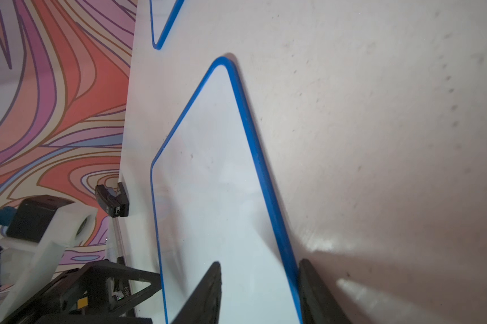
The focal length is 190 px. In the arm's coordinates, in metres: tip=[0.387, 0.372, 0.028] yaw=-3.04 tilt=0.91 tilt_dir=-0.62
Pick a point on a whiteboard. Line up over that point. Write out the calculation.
Whiteboard: pixel (216, 207)
Where the gripper would land: (284, 261)
Offset right in the picture ≈ -0.071 m
Offset up in the picture ≈ 0.021 m
Picture right, in the arm's axes = (cos(yaw), sin(yaw)) = (cos(-3.04), sin(-3.04)) = (-0.995, -0.101)
Picture up, in the arm's axes = (-sin(yaw), cos(yaw)) = (0.101, -0.995)
Move = offset right × picture right + offset up × picture up = -0.071 × (-0.995, -0.101) + 0.021 × (0.101, -0.995) = (0.073, -0.014) m
New position = tip + move = (0.387, 0.372) + (0.073, -0.014) = (0.460, 0.358) m
Length of the move = √(0.073² + (-0.014)²) = 0.074 m
Lined up before the move (within 0.02 m)? 0.074 ≥ 0.02, so no
